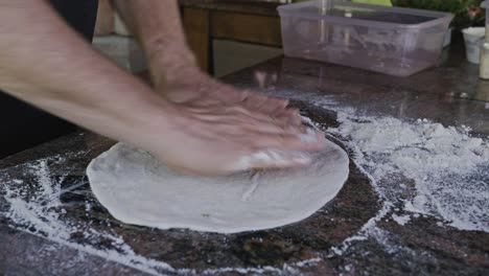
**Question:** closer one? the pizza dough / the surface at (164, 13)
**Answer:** The pizza dough

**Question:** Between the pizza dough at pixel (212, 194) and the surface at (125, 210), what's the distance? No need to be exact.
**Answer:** 10 cm

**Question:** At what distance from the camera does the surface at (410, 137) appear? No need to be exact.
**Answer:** 117 cm

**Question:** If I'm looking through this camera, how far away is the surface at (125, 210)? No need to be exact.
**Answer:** 96 cm

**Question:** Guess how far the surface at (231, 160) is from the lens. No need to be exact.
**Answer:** 99 cm

